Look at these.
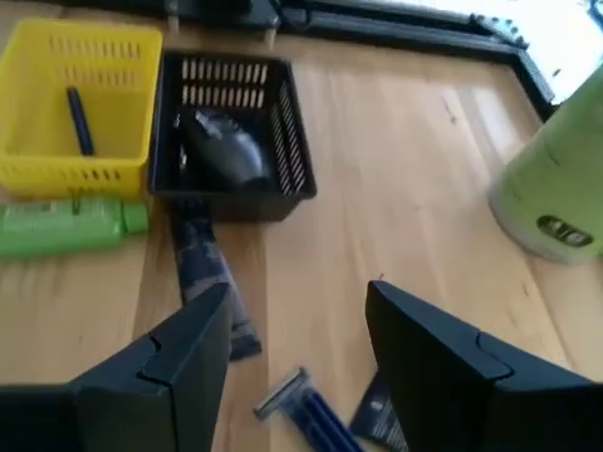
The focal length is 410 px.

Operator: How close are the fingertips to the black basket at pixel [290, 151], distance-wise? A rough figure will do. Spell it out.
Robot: two hundred twenty-six millimetres
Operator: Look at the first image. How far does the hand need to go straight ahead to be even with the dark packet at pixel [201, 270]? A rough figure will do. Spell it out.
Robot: one hundred forty-three millimetres
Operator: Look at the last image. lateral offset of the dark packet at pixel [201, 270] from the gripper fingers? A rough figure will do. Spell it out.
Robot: fifty-three millimetres to the left
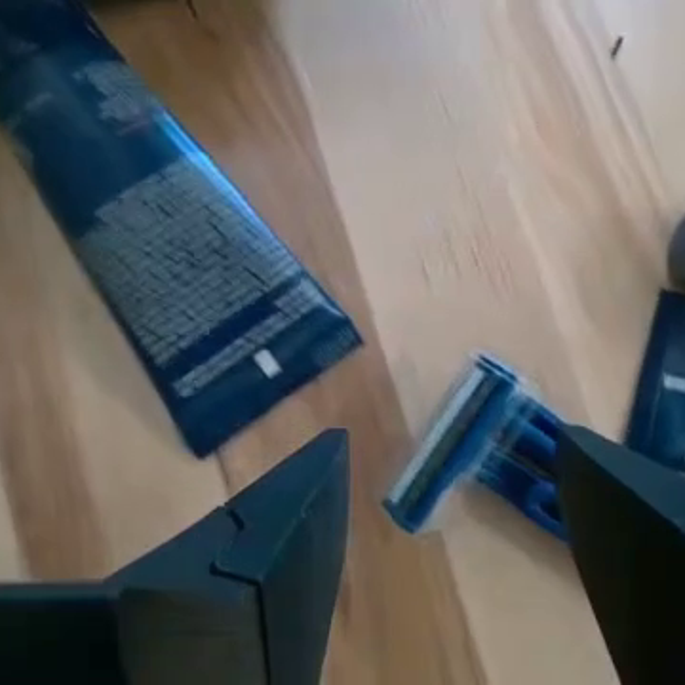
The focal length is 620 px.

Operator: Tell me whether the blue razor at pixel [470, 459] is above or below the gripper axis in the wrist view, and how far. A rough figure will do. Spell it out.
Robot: fifteen millimetres down
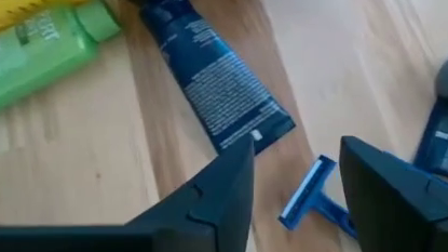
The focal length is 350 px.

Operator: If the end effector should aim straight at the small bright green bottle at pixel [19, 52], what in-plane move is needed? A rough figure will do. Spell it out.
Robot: one hundred forty-five millimetres to the left / eight millimetres up
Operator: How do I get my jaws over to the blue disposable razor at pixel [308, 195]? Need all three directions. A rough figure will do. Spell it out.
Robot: nine millimetres to the right / fifty-seven millimetres down / fifty-two millimetres forward
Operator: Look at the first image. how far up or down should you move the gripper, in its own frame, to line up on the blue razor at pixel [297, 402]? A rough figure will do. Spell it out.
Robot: one hundred thirty-three millimetres down
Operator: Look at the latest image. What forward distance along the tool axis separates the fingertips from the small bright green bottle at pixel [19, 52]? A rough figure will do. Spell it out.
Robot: eighty-six millimetres
